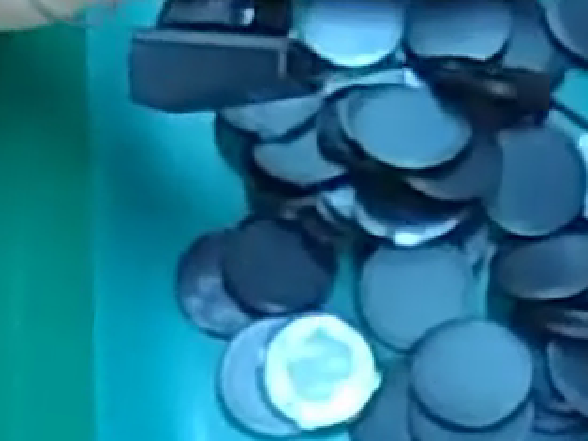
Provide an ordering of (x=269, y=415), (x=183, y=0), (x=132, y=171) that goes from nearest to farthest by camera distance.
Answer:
(x=183, y=0)
(x=269, y=415)
(x=132, y=171)

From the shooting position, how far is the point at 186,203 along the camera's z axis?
25.54 inches

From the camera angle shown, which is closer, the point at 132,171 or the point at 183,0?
the point at 183,0

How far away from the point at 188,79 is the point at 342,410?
162 mm

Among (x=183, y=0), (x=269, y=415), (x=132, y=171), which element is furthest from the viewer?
(x=132, y=171)

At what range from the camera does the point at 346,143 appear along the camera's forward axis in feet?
1.919

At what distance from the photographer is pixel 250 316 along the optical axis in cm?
58.0

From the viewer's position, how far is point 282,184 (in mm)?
585

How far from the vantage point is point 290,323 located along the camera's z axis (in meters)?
0.574

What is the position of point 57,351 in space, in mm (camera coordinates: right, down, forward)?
(-116, 65, 665)

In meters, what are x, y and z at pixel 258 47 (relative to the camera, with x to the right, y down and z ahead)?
(-0.012, -0.061, 0.470)

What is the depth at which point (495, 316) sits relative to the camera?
1.881 feet

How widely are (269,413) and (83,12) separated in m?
0.184

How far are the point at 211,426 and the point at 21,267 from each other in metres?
0.155

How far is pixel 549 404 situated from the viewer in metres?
0.554

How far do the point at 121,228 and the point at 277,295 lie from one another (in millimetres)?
117

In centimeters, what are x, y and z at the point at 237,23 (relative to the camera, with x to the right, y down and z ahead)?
(-2.0, -7.0, 47.4)

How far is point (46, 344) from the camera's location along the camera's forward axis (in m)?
0.666

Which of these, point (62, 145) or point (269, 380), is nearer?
point (269, 380)

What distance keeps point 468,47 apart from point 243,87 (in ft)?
0.564

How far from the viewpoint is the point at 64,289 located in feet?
2.190

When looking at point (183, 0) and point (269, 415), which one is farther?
point (269, 415)
